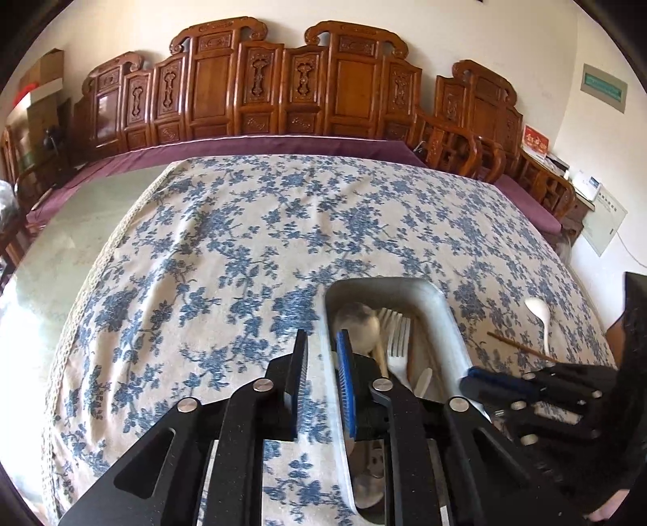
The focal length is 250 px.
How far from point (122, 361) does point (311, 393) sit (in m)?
0.203

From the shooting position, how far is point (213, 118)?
960 mm

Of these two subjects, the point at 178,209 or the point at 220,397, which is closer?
the point at 220,397

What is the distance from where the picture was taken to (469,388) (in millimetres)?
134

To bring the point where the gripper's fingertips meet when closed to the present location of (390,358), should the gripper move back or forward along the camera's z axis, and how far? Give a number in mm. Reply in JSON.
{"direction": "forward", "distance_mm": 88}

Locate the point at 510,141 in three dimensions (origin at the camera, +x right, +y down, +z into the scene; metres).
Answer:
(1.198, -0.854, 1.078)

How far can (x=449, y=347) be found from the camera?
210 millimetres

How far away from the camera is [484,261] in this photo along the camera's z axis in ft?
1.181

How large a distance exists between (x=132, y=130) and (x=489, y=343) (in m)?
1.662

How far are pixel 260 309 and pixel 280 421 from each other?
199 mm

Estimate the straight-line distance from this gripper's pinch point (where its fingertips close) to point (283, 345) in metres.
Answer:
0.115

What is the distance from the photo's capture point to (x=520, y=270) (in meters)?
0.362

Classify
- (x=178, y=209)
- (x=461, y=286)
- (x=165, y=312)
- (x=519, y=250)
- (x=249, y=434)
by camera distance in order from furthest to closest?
(x=519, y=250), (x=178, y=209), (x=461, y=286), (x=165, y=312), (x=249, y=434)

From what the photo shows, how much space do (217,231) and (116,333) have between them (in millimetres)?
205

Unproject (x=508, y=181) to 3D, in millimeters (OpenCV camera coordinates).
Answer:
(1058, -539, 1057)

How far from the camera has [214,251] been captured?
0.312m

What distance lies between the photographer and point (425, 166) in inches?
36.18

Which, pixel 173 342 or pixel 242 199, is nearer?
pixel 173 342

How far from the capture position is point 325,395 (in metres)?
0.205

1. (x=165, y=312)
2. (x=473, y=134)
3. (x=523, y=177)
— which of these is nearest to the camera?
(x=165, y=312)

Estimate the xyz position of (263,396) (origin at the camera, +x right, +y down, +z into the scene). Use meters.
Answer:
(-0.020, 0.040, 0.073)

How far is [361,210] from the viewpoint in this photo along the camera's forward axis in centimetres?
41.4

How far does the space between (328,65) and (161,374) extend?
130.3cm

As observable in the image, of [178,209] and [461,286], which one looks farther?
[178,209]

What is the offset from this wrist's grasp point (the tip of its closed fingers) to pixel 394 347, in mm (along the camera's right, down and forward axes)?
(68, 33, 92)

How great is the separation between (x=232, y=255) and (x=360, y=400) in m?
0.278

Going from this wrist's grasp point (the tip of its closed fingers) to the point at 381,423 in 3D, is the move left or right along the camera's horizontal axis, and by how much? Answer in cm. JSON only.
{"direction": "right", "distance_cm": 1.9}
